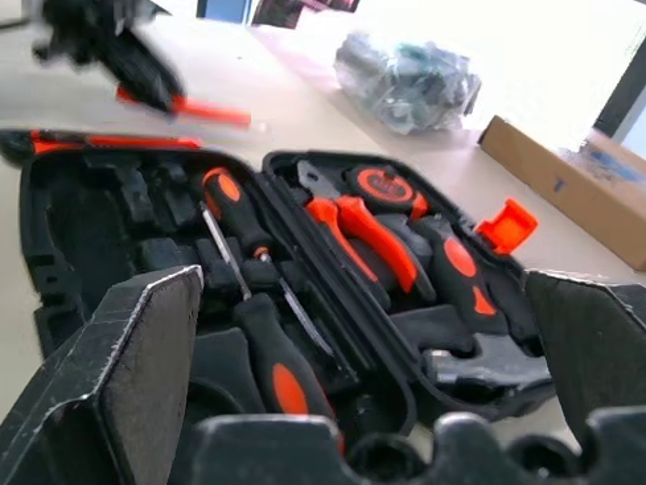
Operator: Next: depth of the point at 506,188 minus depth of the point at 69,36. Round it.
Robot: 8 inches.
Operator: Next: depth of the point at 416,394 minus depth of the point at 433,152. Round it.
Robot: -14 inches.
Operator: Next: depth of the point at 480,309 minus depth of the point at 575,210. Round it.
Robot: -9 inches.
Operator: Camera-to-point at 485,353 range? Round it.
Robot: 11 inches.
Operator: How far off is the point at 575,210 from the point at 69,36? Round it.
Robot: 19 inches.
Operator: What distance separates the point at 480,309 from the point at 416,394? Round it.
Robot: 3 inches.
